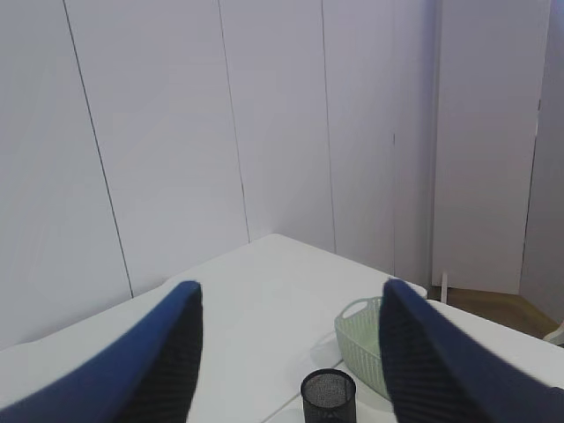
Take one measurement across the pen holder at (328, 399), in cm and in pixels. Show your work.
True size ≈ 8.2 cm
Opposite edges: (301, 395), (355, 395)
Size in pixels = 355 − 301 = 54 px
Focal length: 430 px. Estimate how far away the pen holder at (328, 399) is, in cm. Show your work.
Distance = focal length × true size ÷ size in pixels = 430 × 8.2 ÷ 54 = 65.3 cm
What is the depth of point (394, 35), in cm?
167.6
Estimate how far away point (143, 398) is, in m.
0.076
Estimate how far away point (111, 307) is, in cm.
116.5
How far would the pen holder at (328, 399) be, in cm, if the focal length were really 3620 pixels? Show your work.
Distance = focal length × true size ÷ size in pixels = 3620 × 8.2 ÷ 54 = 549.7 cm
